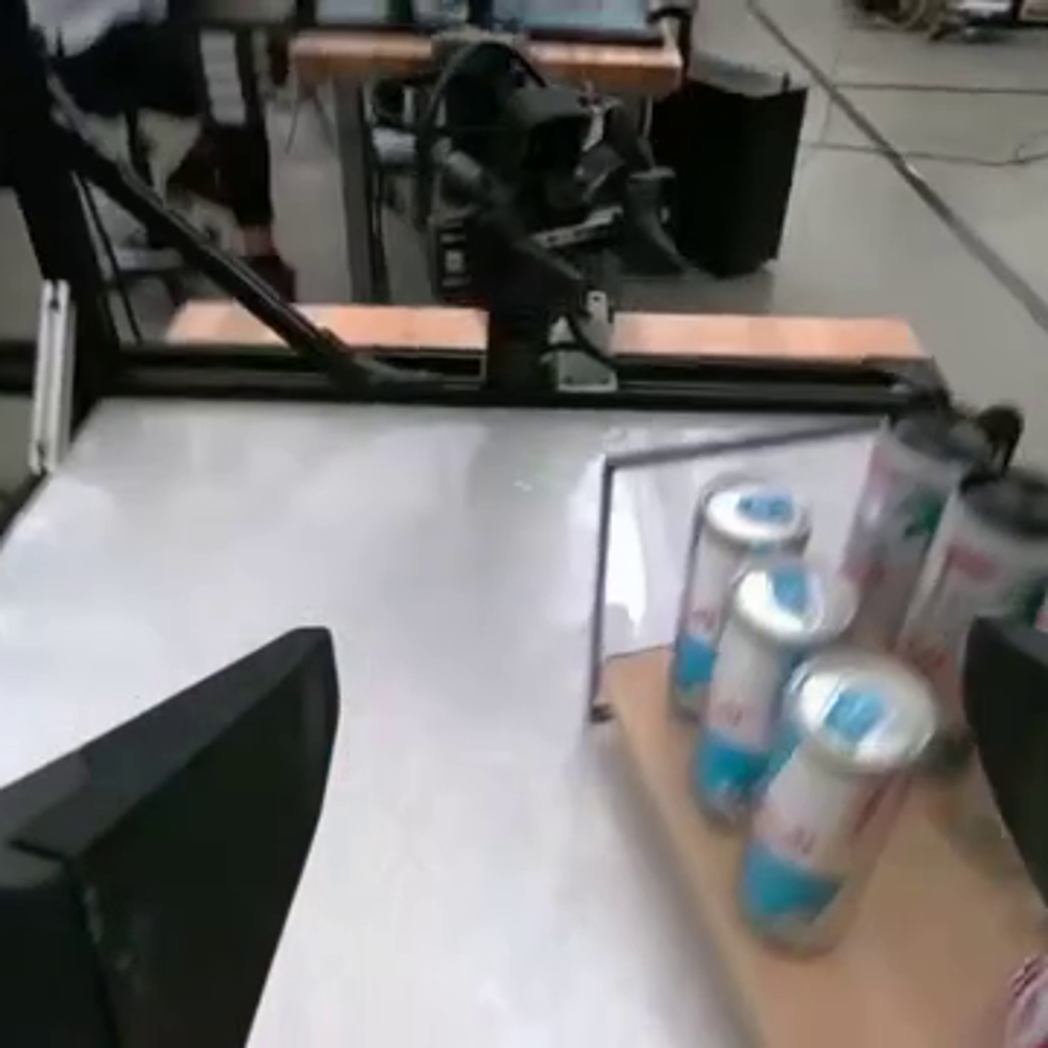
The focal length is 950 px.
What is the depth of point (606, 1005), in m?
0.423
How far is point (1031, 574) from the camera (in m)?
0.383
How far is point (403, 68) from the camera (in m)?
2.217
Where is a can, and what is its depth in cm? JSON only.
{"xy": [860, 708], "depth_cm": 34.1}
